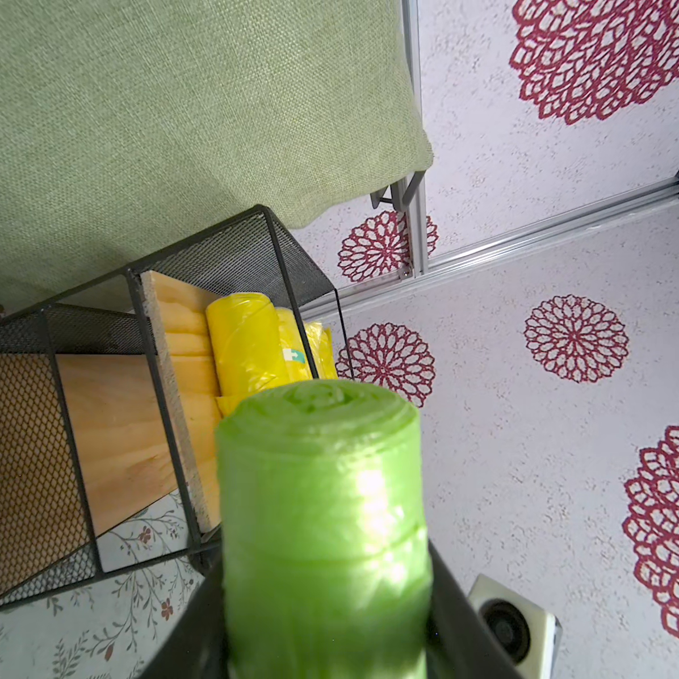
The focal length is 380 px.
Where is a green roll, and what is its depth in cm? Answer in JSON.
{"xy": [328, 569], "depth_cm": 6.3}
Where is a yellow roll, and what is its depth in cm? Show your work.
Pixel: (241, 318)
Edge pixels: (214, 357), (280, 345)
Size in pixels = sqrt((280 - 214)^2 + (357 - 345)^2) = 67 px
Physical size ≈ 4.5 cm
Distance = focal length * physical size / size in pixels = 380 * 4.5 / 67 = 25.5 cm
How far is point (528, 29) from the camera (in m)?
0.479
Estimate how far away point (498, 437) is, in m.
0.680
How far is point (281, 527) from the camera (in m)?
0.063
